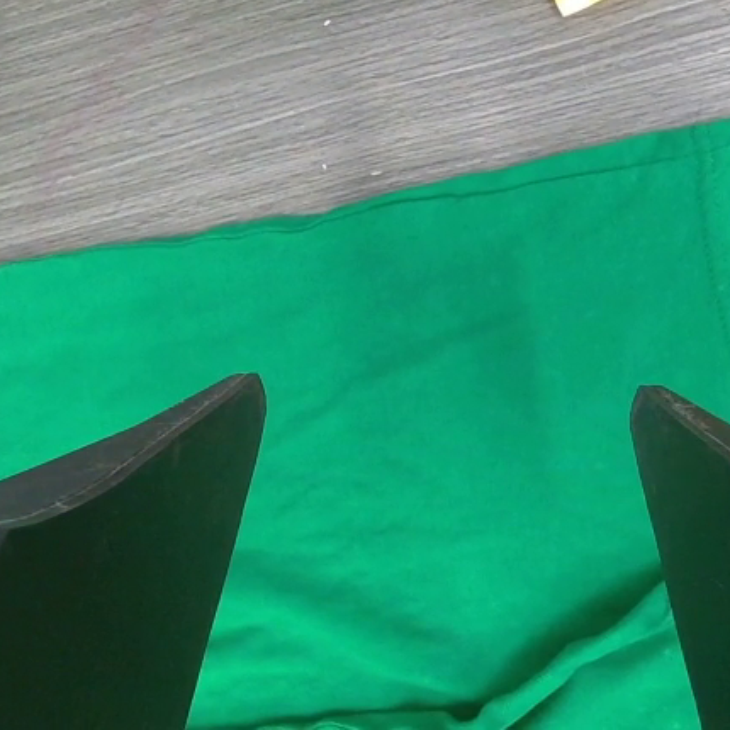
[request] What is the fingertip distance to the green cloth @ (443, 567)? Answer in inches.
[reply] About 5.7 inches.
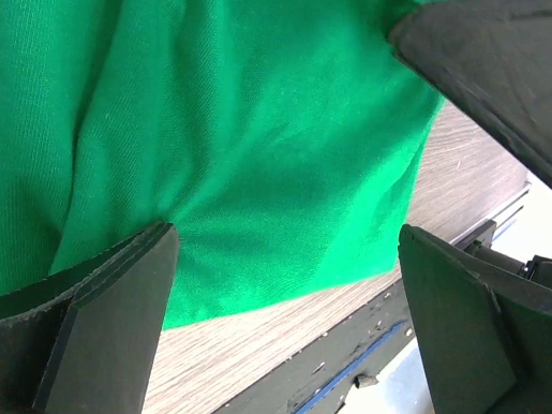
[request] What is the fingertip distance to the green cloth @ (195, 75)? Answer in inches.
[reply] About 2.4 inches.
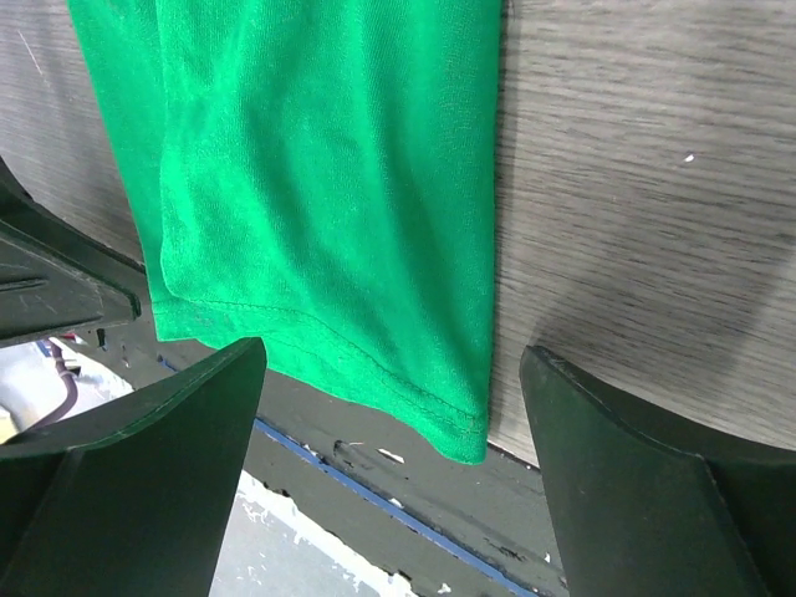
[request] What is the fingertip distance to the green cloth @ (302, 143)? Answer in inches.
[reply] About 2.9 inches.
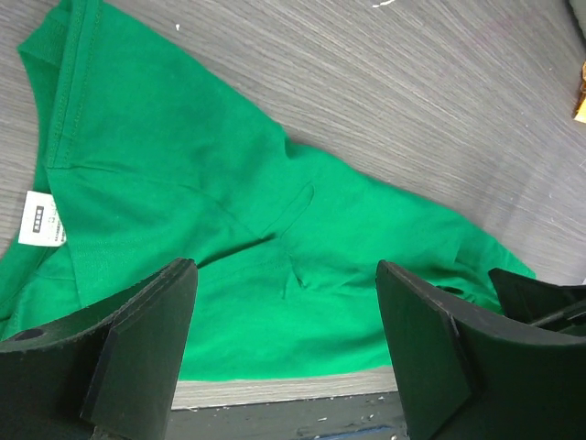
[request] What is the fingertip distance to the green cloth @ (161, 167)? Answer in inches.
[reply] About 4.6 inches.
